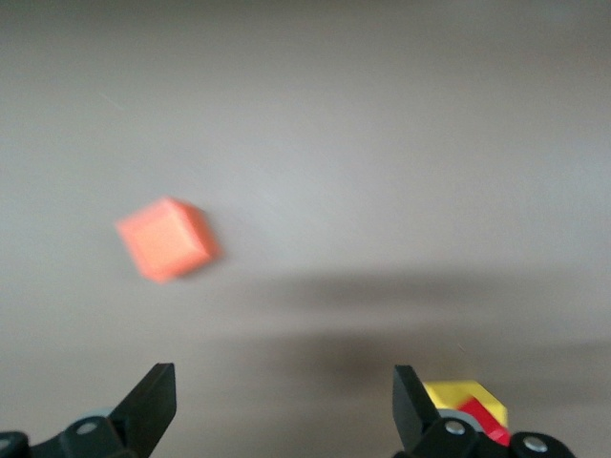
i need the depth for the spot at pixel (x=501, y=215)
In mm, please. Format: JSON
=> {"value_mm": 331}
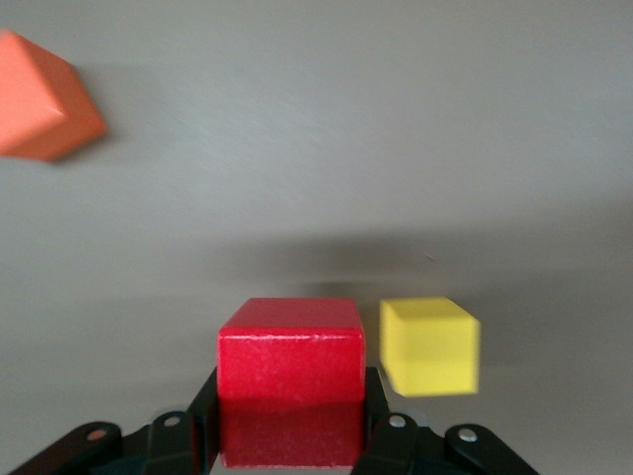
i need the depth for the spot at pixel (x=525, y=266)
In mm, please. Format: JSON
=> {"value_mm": 281}
